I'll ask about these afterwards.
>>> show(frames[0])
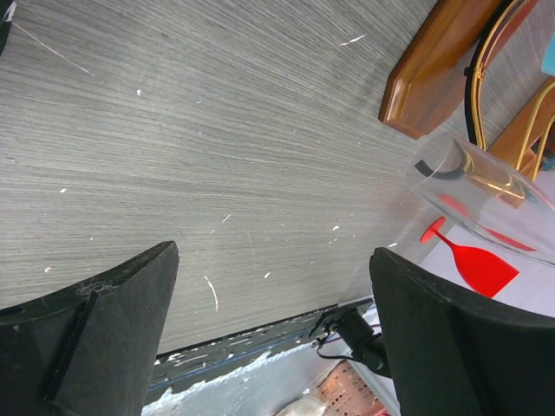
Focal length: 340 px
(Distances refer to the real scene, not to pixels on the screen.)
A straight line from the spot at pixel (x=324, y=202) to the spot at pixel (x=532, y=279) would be 66.6 centimetres long.
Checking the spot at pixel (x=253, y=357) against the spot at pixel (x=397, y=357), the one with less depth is the spot at pixel (x=397, y=357).
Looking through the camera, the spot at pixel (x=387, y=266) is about 12.7 centimetres away.
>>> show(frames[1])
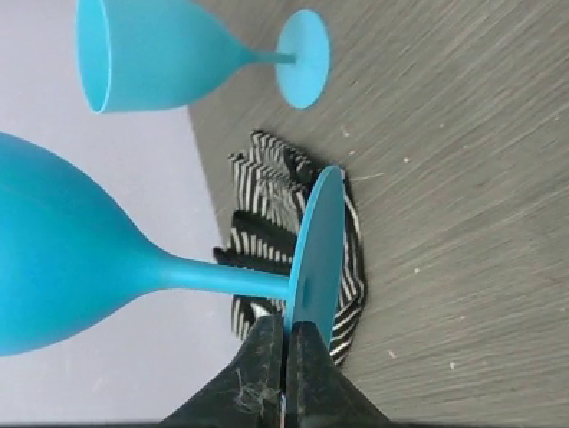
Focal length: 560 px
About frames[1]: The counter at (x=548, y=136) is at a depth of 28.6 centimetres.
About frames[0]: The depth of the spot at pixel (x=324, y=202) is 38.0 centimetres.
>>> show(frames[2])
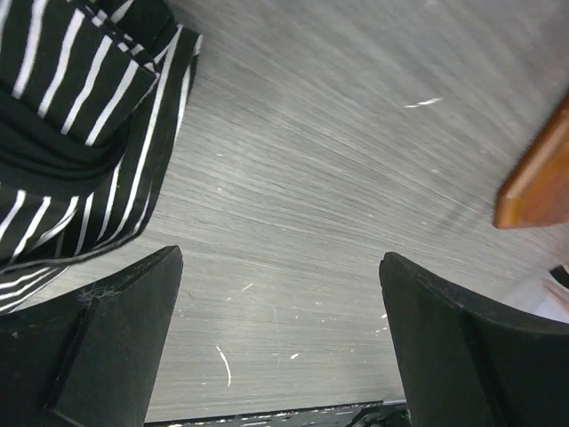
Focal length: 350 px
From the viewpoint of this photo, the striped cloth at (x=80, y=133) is 13.6 centimetres away.
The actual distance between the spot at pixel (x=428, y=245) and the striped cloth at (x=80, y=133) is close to 28.2 centimetres.
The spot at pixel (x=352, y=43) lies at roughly 17.3 centimetres from the camera.
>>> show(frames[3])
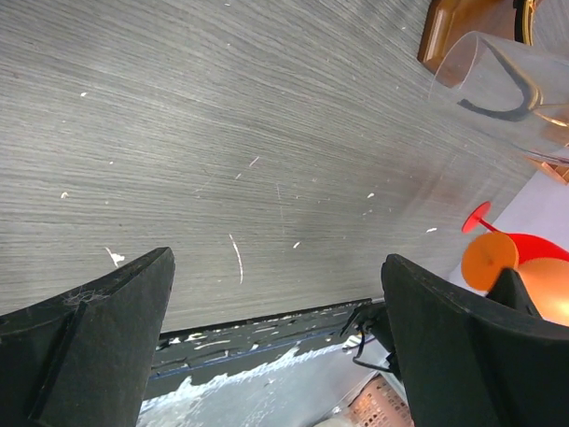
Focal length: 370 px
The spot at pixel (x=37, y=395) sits 6.8 centimetres from the camera.
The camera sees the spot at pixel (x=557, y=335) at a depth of 6.7 centimetres.
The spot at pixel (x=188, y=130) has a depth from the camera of 24.3 centimetres.
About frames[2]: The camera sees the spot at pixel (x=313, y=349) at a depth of 36.3 centimetres.
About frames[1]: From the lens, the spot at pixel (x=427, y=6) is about 34.8 centimetres away.
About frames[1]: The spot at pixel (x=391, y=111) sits 38.1 centimetres from the camera.
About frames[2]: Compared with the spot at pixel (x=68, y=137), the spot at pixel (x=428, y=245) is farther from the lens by 18.0 centimetres.
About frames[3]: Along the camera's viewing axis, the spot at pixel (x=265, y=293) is 42.6 centimetres out.
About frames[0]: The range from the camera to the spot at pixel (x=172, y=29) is 17.5 centimetres.
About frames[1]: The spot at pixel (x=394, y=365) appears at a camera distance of 39.7 centimetres.
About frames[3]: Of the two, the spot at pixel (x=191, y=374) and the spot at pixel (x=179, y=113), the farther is the spot at pixel (x=191, y=374).
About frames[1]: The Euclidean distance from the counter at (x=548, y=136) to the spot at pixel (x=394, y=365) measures 19.2 centimetres.
